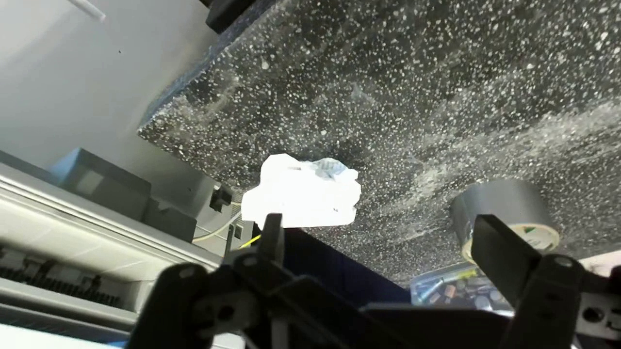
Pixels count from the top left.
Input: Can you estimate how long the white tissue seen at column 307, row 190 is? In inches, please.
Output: About 3.5 in
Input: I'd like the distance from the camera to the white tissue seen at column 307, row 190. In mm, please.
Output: About 274 mm
